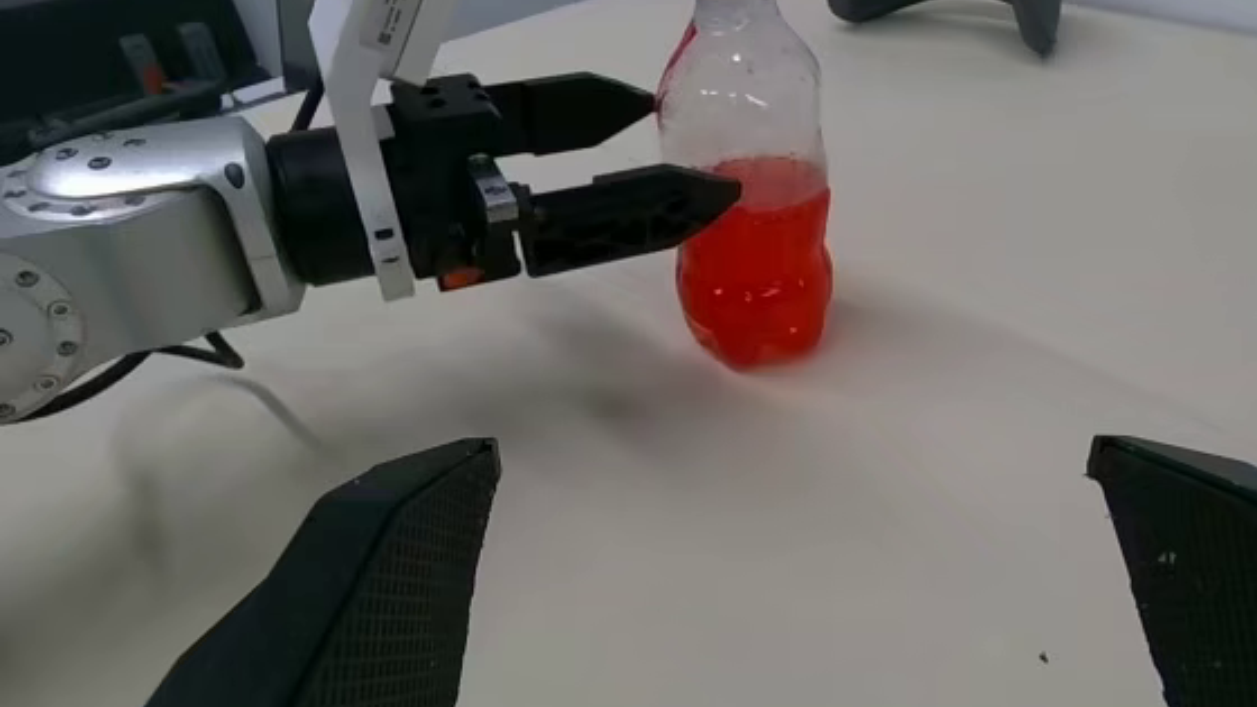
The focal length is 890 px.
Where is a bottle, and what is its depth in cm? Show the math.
Position in the image: (741, 77)
Edges: (662, 145), (819, 131)
Size in the image = √((819 - 662)² + (145 - 131)²) = 158 px
Real size ≈ 5.3 cm
Depth = focal length · real size / size in the image = 890 · 5.3 / 158 = 29.9 cm
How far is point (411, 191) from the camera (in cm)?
26.4
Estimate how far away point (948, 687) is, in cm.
23.4
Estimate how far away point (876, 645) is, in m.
0.246
